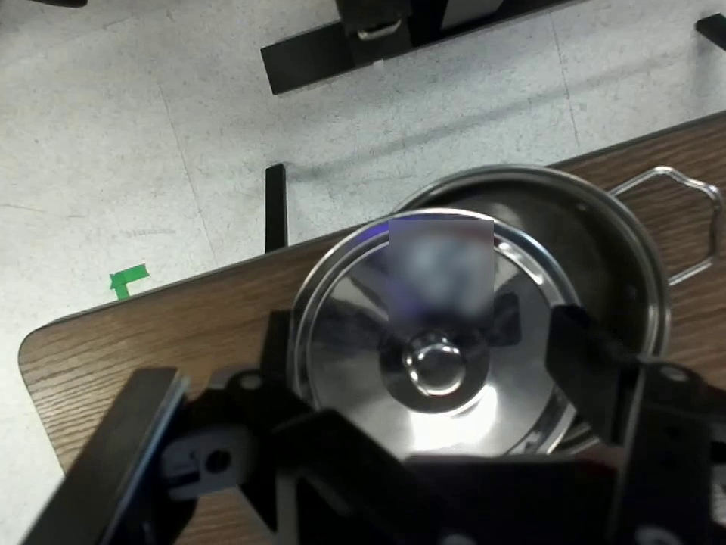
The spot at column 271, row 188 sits 32.9 inches from the camera.
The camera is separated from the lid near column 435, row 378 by 6.9 inches.
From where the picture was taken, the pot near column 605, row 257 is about 7.5 inches away.
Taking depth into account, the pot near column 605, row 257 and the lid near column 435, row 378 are 2.8 inches apart.
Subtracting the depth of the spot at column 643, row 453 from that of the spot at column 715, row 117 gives 4.1 inches.
